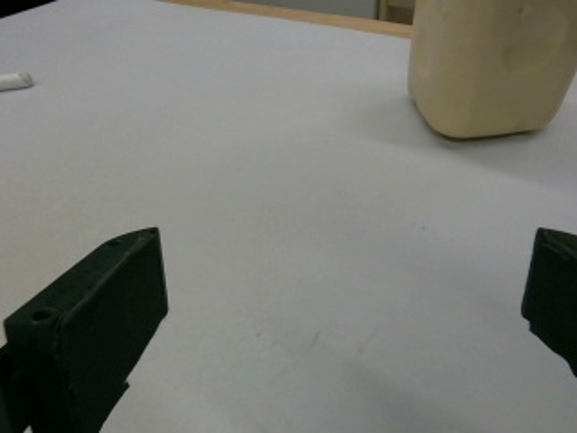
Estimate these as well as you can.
Q1. Which is nearer to the camera, would you say: the spot at pixel [412, 374] or the cup seen at [494, 62]?
A1. spot at pixel [412, 374]

Q2. Estimate depth: the spot at pixel [177, 55]. (Unit: millimetres) Number only.
A2. 398

Q3. I'd like the distance from the camera to the spot at pixel [357, 56]. (Unit: millimetres) Number only.
A3. 355

Q4. What's the range from the camera to the spot at pixel [455, 219] in millimetres? Number only.
A4. 198

Q5. Compare the spot at pixel [45, 257] with the spot at pixel [54, 309]: which one is closer to the camera?
A5. spot at pixel [54, 309]

